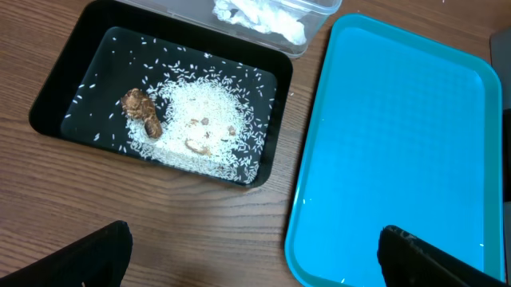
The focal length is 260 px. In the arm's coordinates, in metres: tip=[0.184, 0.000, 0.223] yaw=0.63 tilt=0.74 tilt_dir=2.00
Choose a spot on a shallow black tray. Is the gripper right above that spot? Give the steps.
Shallow black tray: pixel (107, 14)
Where the gripper would land: (220, 221)
Error right in the image ≈ -0.159 m
Error up in the image ≈ 0.258 m
Image right, in the arm's axes = (cos(yaw), sin(yaw)) = (cos(0.63), sin(0.63)) = (0.808, 0.589)
Image up, in the arm's axes = (-sin(yaw), cos(yaw)) = (-0.589, 0.808)
Move = error right × image right + error up × image up = -0.159 × (0.808, 0.589) + 0.258 × (-0.589, 0.808) = (-0.280, 0.115) m
Target = tip + move = (0.184, 0.000) + (-0.280, 0.115) = (-0.096, 0.115) m
Length of the move = √((-0.280)² + 0.115²) = 0.303 m
Lined up (within 0.02 m)? 0.303 ≥ 0.02, so no
